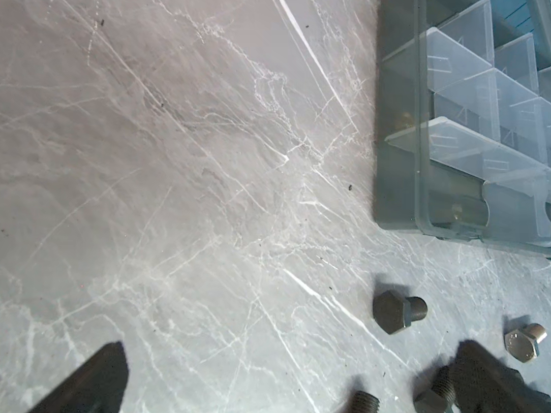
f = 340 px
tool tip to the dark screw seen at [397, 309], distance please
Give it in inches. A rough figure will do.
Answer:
6in
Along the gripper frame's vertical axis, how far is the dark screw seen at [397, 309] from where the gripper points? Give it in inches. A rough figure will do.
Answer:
down 4in
